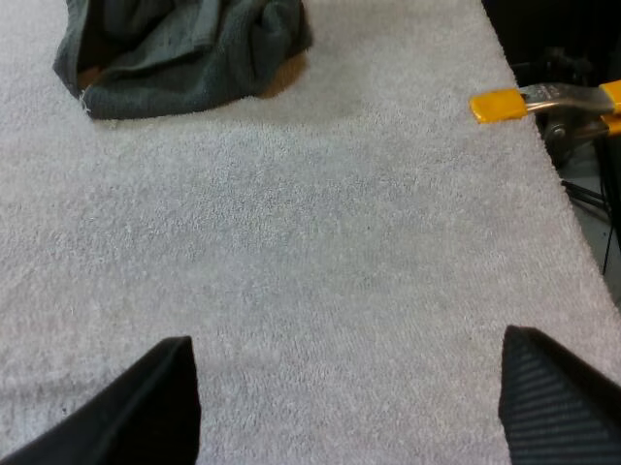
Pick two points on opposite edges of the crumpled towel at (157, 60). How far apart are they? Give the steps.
Actual size: about 16.9 cm
Endpoints: (54, 60), (284, 60)
Apparent size = 284 - 54 = 230 px
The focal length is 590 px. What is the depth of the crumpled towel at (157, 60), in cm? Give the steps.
Depth = focal length * actual size / apparent size = 590 * 16.9 / 230 = 43.4 cm
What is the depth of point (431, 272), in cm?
32.7
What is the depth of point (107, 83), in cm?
43.1
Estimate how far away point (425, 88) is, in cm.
41.5
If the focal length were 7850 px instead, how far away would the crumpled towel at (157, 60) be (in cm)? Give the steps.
Depth = focal length * actual size / apparent size = 7850 * 16.9 / 230 = 576.8 cm
